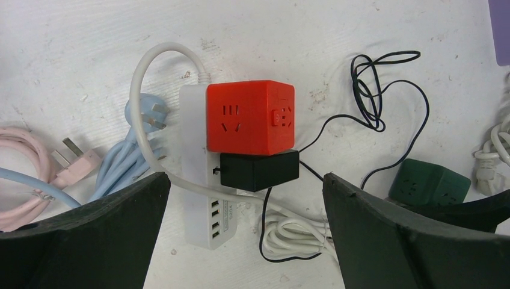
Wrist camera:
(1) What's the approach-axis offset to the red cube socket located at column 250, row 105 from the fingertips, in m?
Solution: 0.075
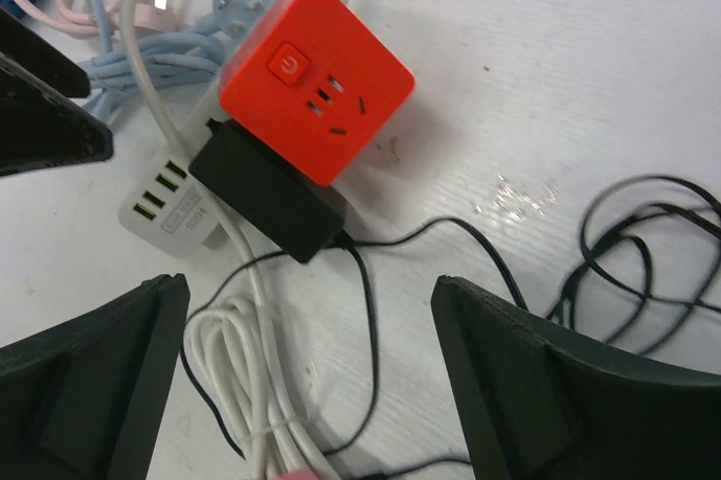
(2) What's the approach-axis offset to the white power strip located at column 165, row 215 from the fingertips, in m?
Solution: 0.087
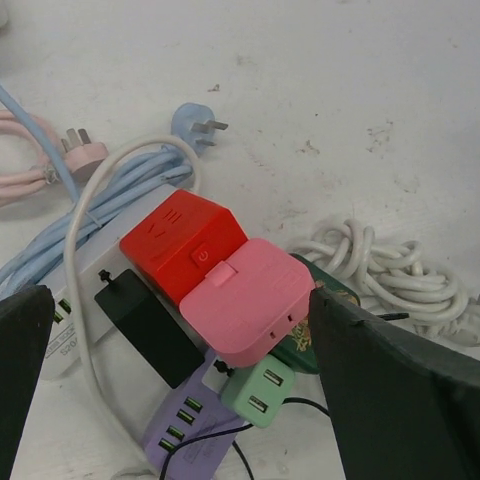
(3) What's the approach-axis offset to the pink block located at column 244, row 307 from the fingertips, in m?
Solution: 0.037
